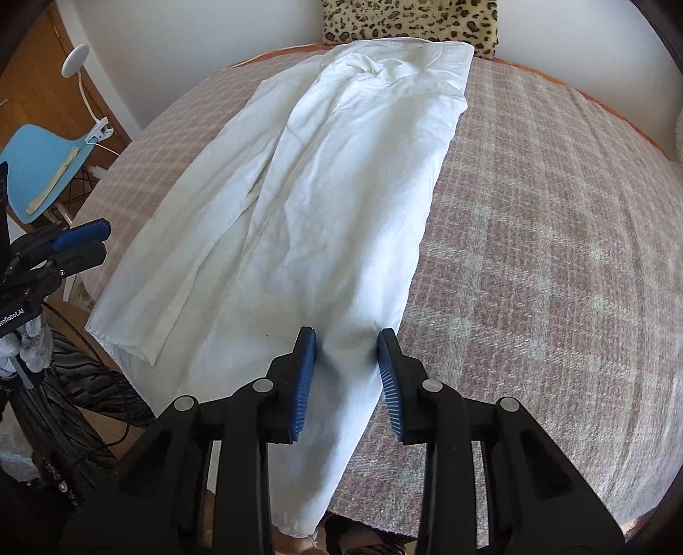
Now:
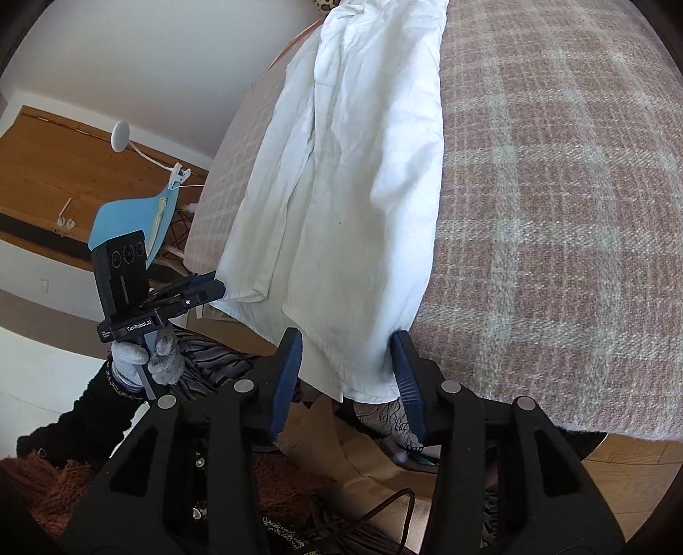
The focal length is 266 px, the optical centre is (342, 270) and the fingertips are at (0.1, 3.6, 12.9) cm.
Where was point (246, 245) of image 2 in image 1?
[136, 286]
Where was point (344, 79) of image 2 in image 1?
[322, 146]
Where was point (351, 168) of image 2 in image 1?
[296, 278]
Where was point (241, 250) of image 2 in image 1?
[130, 289]
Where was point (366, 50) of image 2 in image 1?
[359, 123]
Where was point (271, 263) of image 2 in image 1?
[165, 330]
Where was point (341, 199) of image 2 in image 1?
[275, 312]
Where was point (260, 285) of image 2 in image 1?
[147, 350]
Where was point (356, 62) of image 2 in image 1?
[344, 132]
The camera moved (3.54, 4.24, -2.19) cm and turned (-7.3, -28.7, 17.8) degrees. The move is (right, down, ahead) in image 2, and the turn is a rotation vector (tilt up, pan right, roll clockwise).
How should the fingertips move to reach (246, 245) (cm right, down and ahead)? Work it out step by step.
Match in image 1: (136, 286)
Lens distortion: too large to triangulate
Depth by eye ≈ 22.1 cm
Right of the camera ≈ -8.4 cm
Down from the camera ≈ -2.2 cm
From the fingertips = (right, down, depth) − fingertips = (-8.4, -2.2, 22.1) − (0.1, 3.6, 12.9) = (-8.5, -5.8, 9.2) cm
Between the fingers? no
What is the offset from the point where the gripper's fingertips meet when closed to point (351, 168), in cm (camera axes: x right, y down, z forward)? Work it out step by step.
Match in image 1: (296, 278)
Lens distortion: small
Corrected for the turn = (296, 278) rotated by (7.3, 28.7, -17.8) degrees = (430, 236)
Disparity in x = 430 − 351 = 79 px
Pixels from centre = 430 − 342 = 88 px
Depth = (focal length × move right − pixels from centre × move ahead) ÷ disparity = (266 × 3.54 − 88 × (-2.19)) ÷ 79 = (941.64 − (-192.72)) ÷ 79 = 1134.36 ÷ 79 = 14.4 cm
Right of the camera ≈ 0.5 cm
Down from the camera ≈ -5.8 cm
From the fingertips = (right, down, depth) − fingertips = (0.5, -5.8, 14.4) − (0.1, 3.6, 12.9) = (0.4, -9.4, 1.5) cm
Between the fingers? no
